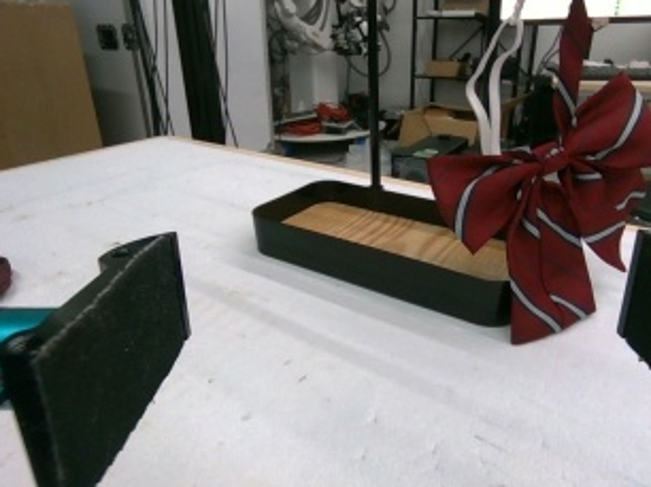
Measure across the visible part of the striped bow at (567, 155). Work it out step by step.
True span ≈ 12.6 cm
Opposite edges: (444, 218), (650, 113)
Apparent span = √((650 − 444)² + (218 − 113)²) = 231 px
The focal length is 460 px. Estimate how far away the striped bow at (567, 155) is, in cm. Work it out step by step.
Distance = focal length × true span ÷ apparent span = 460 × 12.6 ÷ 231 = 25.1 cm
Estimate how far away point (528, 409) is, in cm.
20.4
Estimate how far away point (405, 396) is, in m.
0.212
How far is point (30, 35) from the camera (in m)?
1.658
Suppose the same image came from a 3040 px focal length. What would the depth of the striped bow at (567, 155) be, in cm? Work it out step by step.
Distance = focal length × true span ÷ apparent span = 3040 × 12.6 ÷ 231 = 165.8 cm
